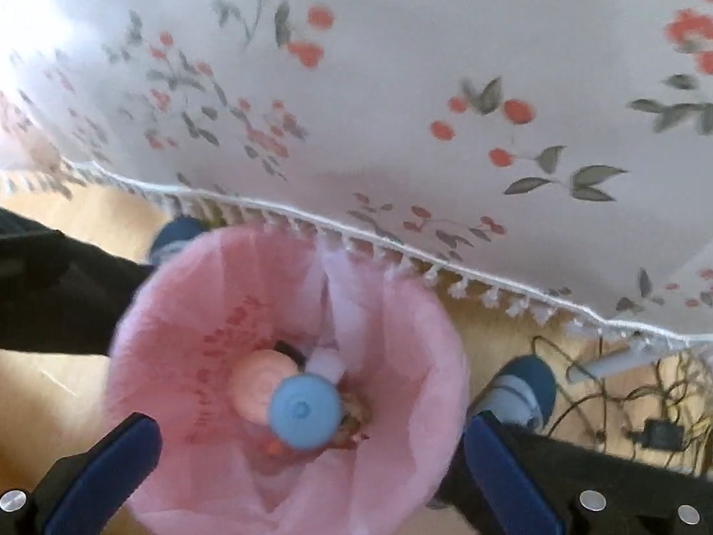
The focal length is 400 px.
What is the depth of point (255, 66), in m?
0.154
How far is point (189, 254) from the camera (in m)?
0.348
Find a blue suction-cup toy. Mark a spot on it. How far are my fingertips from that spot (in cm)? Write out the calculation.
Where the fingertips would meet: at (306, 420), depth ≈ 12.9 cm
Blue suction-cup toy: at (307, 403), depth ≈ 48.2 cm
Forward = object depth - fingertip depth = 48.2 - 12.9 = 35.3 cm
Right of the fingertips ≈ 0.4 cm
Down from the fingertips ≈ 7.7 cm
Total distance = √(forward² + right² + down²) = √(35.3² + 0.4² + 7.7²) = 36.1 cm
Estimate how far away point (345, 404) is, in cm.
48.6
